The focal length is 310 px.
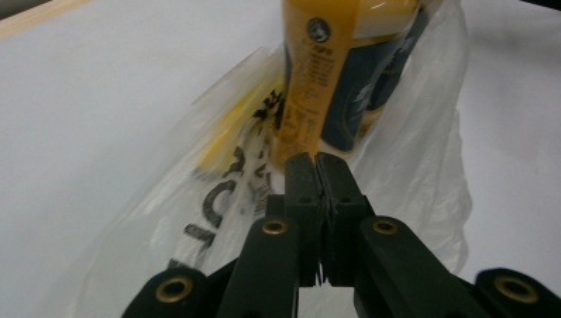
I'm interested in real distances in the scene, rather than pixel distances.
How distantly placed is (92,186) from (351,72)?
0.178 meters

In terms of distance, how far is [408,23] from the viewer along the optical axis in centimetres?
12.7

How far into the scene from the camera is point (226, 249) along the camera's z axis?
184 mm

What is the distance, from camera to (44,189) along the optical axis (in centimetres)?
19.7

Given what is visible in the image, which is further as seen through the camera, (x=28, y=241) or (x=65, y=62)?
(x=65, y=62)

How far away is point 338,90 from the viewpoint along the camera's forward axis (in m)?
0.147

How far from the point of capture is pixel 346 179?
3.47 inches

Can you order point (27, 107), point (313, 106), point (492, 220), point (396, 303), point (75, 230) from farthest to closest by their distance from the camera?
1. point (27, 107)
2. point (492, 220)
3. point (75, 230)
4. point (313, 106)
5. point (396, 303)

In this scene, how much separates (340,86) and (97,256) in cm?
16.4

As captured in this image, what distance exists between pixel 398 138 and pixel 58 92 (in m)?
0.280

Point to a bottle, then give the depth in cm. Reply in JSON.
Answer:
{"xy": [337, 59], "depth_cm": 13.1}

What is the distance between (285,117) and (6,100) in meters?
0.226

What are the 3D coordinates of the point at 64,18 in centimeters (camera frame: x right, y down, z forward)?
(-22.2, -14.4, 31.4)

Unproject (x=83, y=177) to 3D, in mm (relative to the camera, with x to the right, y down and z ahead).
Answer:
(-132, 13, 205)

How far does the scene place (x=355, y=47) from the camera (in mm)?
125

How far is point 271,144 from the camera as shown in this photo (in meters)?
0.209

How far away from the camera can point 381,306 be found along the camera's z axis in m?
0.064

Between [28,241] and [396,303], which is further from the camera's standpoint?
[28,241]
